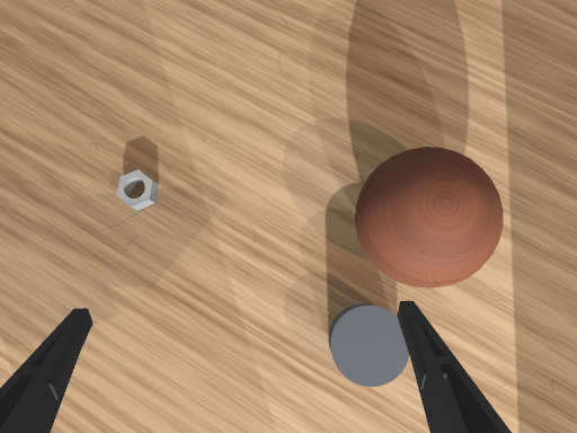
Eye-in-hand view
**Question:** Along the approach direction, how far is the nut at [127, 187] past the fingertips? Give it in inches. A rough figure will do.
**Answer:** Roughly 4 inches

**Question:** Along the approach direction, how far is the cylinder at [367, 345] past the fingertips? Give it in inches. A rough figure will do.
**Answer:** Roughly 1 inch

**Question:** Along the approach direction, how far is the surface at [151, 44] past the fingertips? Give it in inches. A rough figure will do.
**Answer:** Roughly 6 inches

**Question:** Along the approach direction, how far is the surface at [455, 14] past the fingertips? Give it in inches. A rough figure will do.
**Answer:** Roughly 6 inches

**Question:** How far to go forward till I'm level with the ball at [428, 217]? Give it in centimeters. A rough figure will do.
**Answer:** Roughly 4 centimeters

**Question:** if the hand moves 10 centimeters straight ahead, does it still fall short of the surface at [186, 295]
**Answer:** Nope

